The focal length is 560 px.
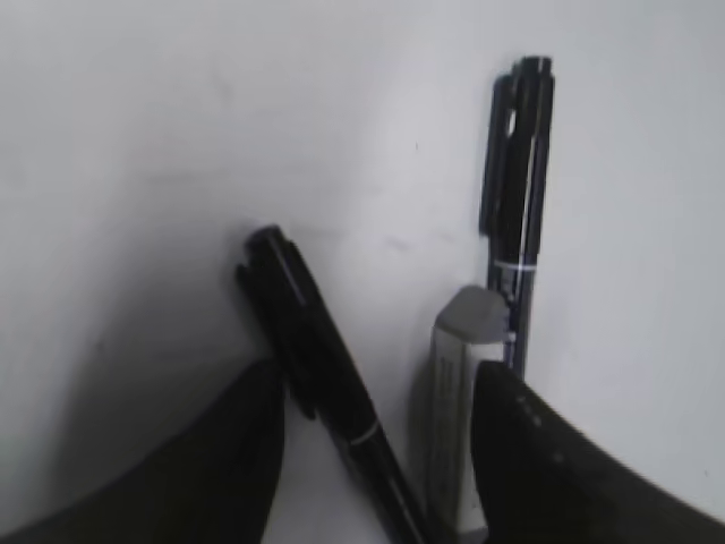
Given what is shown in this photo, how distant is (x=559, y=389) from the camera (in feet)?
0.515

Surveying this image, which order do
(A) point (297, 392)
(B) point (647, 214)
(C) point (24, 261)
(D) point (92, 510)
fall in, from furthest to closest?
1. (B) point (647, 214)
2. (A) point (297, 392)
3. (C) point (24, 261)
4. (D) point (92, 510)

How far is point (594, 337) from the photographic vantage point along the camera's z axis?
0.524 feet

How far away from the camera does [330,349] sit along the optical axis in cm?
11.5

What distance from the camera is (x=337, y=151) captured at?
11.9 centimetres

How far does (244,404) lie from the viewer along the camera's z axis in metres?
0.096

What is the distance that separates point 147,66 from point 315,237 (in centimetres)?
4.6

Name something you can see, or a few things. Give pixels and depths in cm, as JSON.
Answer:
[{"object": "black pen", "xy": [310, 346], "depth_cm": 11.3}, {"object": "grey-white eraser", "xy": [459, 408], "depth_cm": 12.9}]

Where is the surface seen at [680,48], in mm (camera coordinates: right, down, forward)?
(88, -56, 156)

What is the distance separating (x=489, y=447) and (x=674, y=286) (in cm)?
10.0

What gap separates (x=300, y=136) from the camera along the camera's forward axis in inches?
4.55

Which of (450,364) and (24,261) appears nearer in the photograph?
(24,261)

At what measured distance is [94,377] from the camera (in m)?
0.107

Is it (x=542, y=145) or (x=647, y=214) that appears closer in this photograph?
(x=542, y=145)

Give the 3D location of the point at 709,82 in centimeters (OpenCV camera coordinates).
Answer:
(10.0, -4.9, 16.2)

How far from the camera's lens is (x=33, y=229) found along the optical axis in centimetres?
9.9

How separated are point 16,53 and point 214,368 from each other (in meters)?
0.067

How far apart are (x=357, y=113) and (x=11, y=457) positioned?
0.308 ft
